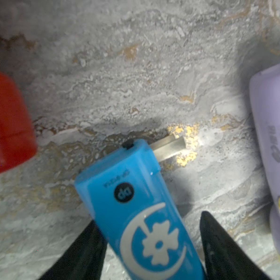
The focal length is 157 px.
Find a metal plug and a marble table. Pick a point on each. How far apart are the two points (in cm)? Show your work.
Metal plug: pixel (167, 147), depth ≈ 8.8 cm
Marble table: pixel (127, 72), depth ≈ 7.8 cm
Offset across the image ≈ 4.1 cm
Depth offset = 8.8 − 7.8 = 1.0 cm
Straight-line distance = √(offset across the image² + depth offset²) = √(4.1² + 1.0²) = 4.2 cm
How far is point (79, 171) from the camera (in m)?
0.08
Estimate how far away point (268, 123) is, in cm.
8.1
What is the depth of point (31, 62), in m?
0.07
